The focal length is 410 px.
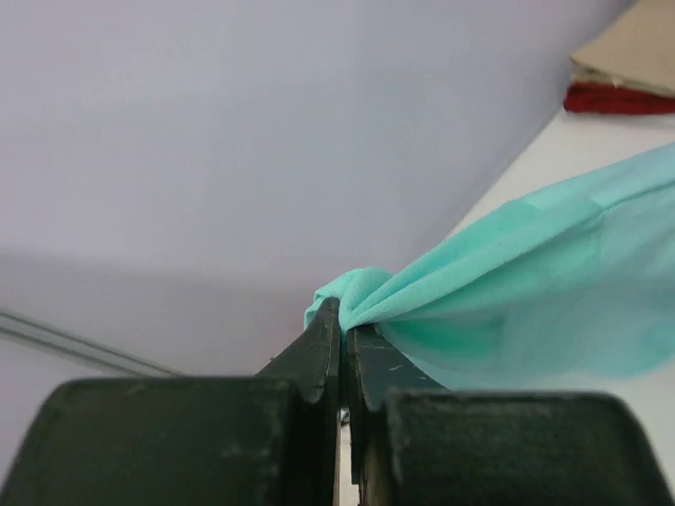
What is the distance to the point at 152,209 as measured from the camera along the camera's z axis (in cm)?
62.8

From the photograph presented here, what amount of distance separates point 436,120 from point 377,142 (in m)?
0.128

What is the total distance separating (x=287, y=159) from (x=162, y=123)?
0.195 metres

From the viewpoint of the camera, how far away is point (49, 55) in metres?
0.496

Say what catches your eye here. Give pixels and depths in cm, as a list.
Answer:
- dark red t-shirt [617,97]: 72.5 cm

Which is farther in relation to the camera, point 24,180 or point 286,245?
point 286,245

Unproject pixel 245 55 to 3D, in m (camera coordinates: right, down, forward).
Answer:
(-0.140, -0.284, 0.585)

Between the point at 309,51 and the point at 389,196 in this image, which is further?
the point at 389,196

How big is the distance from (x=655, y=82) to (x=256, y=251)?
71.4 cm

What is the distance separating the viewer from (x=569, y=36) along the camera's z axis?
0.813m

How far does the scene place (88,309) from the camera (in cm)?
65.5

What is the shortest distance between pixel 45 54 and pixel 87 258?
0.921 feet

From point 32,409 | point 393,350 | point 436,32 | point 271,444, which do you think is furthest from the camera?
point 436,32

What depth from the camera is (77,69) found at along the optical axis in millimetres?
513

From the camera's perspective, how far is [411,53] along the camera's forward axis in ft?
2.260

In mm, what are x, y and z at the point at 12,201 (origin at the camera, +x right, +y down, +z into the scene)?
(-442, -69, 544)

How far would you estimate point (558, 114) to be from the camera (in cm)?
84.3

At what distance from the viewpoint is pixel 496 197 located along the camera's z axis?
84.3 centimetres
